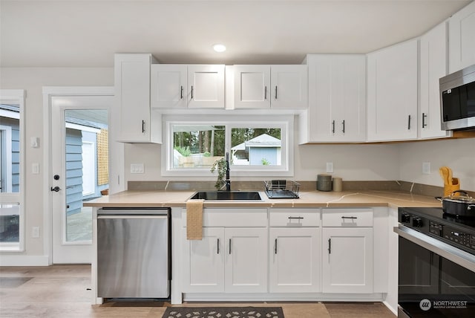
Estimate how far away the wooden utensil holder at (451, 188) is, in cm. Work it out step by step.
Edges: (453, 177), (453, 195)
Physical size ≈ 15.1 cm
Size in pixels = 195 - 177 = 18 px
Focal length ≈ 250 px
Depth = focal length · physical size / size in pixels = 250 · 15.1 / 18 = 209.7 cm
